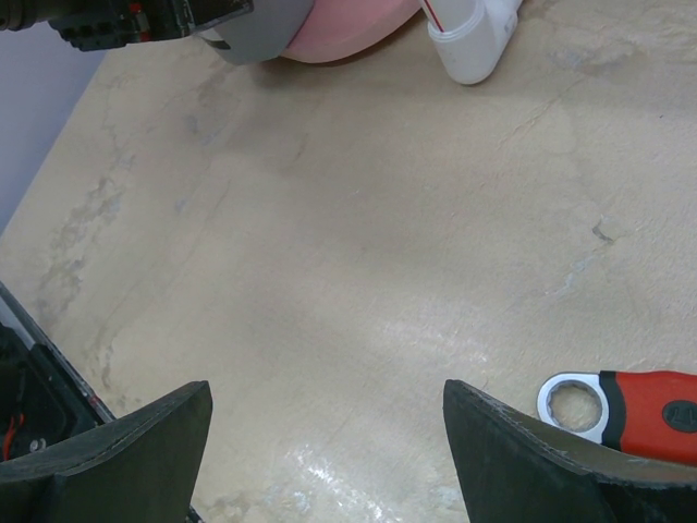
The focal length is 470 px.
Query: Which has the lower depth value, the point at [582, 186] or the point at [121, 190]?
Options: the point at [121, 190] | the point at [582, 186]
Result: the point at [582, 186]
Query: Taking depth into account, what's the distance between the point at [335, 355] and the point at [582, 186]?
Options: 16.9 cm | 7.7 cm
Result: 16.9 cm
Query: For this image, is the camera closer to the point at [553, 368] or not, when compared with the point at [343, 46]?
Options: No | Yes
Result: Yes
